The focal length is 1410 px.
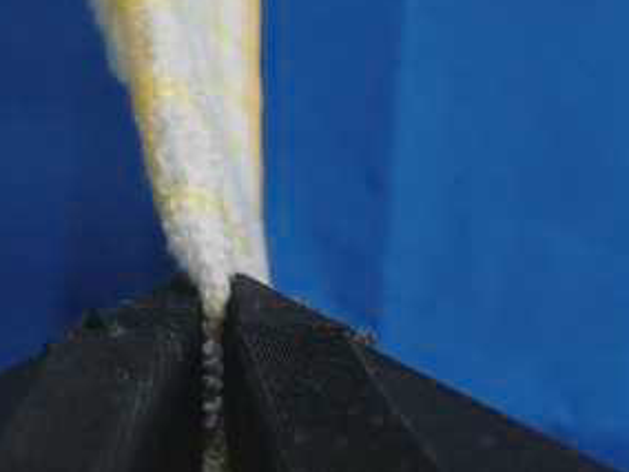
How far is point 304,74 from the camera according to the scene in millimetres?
313

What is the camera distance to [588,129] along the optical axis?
32.3 cm

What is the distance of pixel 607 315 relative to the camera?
31.1 cm

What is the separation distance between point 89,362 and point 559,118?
0.226 metres

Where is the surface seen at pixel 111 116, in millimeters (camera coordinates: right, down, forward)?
(-43, -26, 301)

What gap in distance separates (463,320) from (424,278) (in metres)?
0.012

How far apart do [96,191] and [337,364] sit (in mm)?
190

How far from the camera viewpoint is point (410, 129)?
31.4 cm

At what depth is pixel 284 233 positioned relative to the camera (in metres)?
0.302

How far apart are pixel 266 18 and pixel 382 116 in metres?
0.034

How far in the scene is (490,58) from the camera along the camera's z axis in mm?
323

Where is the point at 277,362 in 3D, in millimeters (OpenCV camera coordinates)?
(-3, 10, 115)

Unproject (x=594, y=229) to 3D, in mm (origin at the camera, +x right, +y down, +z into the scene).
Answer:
(61, -1, 316)

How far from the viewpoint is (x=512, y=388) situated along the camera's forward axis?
30.1 centimetres

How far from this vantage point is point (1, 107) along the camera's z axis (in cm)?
29.8

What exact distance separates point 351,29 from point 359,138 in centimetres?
2.6

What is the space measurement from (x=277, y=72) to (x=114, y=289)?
6.2 centimetres

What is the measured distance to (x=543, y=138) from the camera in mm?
320
